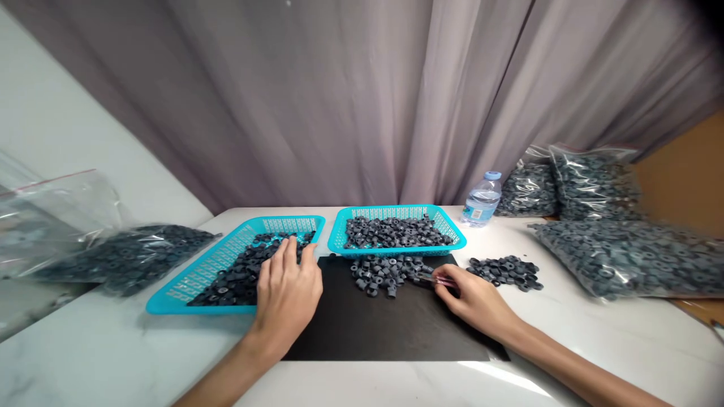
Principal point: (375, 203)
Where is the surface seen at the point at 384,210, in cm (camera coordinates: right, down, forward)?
(2.7, 2.5, 51.3)

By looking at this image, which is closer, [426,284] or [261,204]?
[426,284]

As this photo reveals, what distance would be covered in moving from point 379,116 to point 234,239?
1.641ft

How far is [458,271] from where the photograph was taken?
0.945 ft

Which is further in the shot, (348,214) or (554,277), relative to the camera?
(348,214)

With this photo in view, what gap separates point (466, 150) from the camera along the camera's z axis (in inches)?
18.74

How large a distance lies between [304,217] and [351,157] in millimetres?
253

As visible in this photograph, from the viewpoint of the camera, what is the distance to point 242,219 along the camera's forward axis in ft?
1.999

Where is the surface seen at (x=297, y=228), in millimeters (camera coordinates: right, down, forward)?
(-209, 87, 484)

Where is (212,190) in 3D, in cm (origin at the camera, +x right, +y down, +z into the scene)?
(-53.1, -6.0, 58.8)

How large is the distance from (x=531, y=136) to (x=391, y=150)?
0.342m

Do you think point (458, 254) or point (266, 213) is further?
point (266, 213)

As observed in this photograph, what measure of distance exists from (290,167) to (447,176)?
47.8 cm

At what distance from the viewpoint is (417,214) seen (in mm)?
516

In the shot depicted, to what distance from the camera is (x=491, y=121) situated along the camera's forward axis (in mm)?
416

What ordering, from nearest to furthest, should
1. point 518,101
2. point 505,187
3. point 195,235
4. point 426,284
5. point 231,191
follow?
point 426,284
point 518,101
point 195,235
point 505,187
point 231,191

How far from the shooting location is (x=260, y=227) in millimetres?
481

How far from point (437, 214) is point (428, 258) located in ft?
0.519

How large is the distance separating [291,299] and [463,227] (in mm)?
442

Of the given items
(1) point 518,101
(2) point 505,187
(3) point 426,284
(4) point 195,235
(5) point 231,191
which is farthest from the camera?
(5) point 231,191

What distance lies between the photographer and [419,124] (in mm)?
411

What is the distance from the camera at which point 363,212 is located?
0.511 meters

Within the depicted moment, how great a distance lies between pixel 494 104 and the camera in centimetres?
39.5
